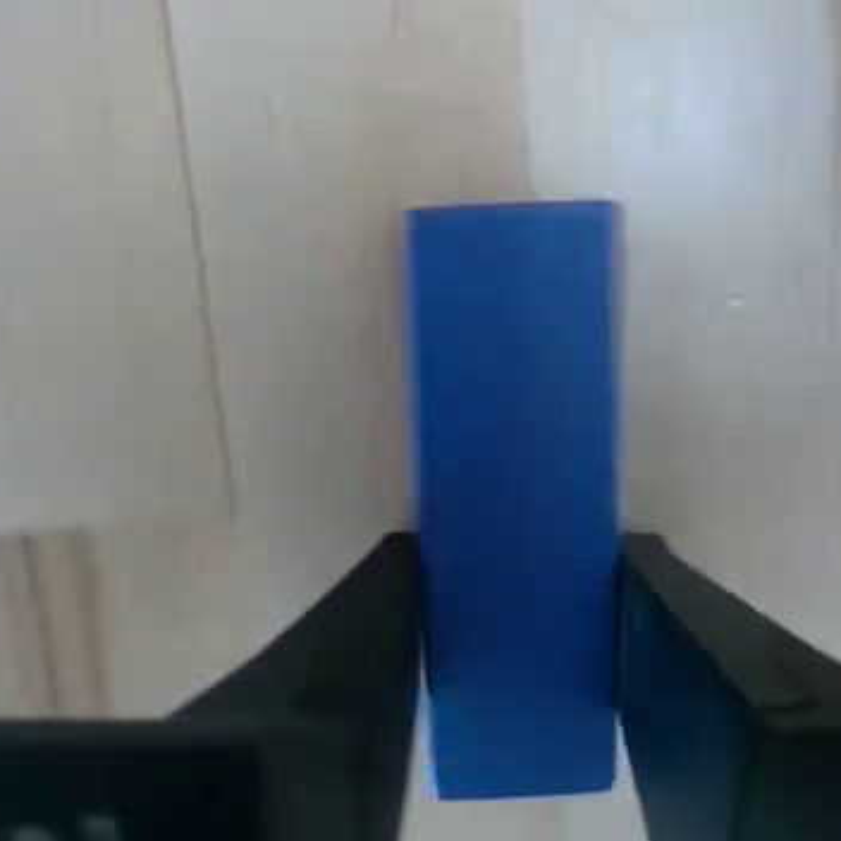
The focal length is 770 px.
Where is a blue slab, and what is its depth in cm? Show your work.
Location: (512, 264)
Edge pixels: (513, 204), (513, 796)
Apparent size = 796 - 204 = 592 px
Actual size ≈ 7.3 cm
Depth = focal length × actual size / apparent size = 770 × 7.3 / 592 = 9.5 cm
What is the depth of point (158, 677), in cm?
11.1
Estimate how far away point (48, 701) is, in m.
0.11
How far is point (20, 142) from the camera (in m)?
0.10
